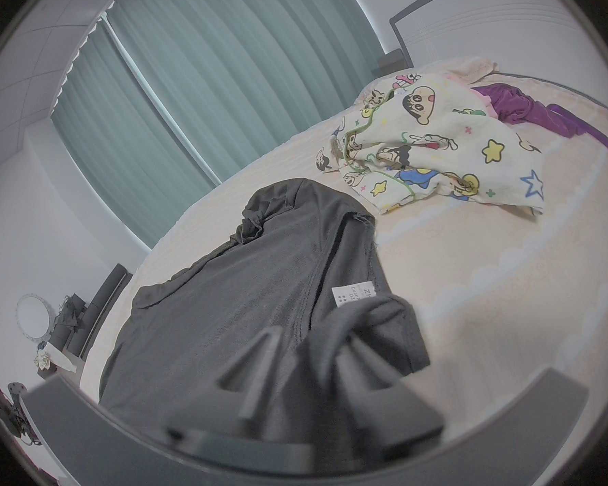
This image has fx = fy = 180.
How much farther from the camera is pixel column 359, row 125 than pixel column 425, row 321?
approx. 4.1 in
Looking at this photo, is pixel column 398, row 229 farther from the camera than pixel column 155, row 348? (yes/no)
no
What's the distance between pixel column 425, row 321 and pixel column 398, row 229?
approx. 3.4 in
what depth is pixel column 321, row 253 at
approx. 6.8 in
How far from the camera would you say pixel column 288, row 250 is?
approx. 8.1 in
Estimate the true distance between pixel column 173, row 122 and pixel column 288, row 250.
approx. 68.6 in
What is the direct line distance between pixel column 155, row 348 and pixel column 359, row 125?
approx. 17.3 in
